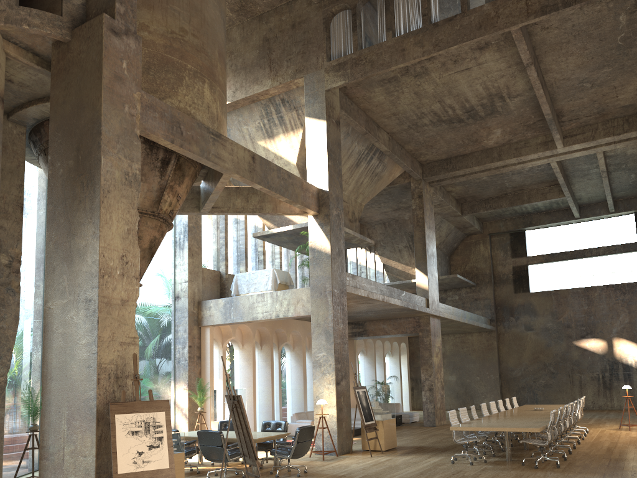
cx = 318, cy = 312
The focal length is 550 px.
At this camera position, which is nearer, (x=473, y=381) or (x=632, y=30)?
(x=632, y=30)

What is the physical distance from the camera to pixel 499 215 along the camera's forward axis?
26434mm

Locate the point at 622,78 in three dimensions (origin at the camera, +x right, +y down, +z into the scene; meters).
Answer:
(8.01, -6.19, 14.41)

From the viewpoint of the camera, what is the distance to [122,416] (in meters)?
6.29

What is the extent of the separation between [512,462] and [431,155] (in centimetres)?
1185

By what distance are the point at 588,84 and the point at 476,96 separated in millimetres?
2931

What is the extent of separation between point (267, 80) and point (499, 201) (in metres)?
13.1

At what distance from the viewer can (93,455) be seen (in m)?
6.36

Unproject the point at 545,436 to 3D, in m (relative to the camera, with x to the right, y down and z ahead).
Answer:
(4.58, 2.49, 11.02)

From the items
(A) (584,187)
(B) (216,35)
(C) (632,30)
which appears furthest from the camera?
(A) (584,187)

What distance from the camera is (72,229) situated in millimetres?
6946

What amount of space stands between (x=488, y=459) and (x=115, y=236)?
844cm

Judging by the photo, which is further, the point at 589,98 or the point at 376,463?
the point at 589,98

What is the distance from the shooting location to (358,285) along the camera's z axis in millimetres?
14631

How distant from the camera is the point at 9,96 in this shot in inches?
350

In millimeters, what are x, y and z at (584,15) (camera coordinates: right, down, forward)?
(5758, -6429, 11836)

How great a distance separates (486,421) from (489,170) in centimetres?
1109

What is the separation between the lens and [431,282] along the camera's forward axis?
19618mm

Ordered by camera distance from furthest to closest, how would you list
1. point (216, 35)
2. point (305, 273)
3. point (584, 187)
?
point (584, 187)
point (305, 273)
point (216, 35)

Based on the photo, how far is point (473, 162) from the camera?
18868 mm

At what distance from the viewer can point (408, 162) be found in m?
18.7

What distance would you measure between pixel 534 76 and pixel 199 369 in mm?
11436
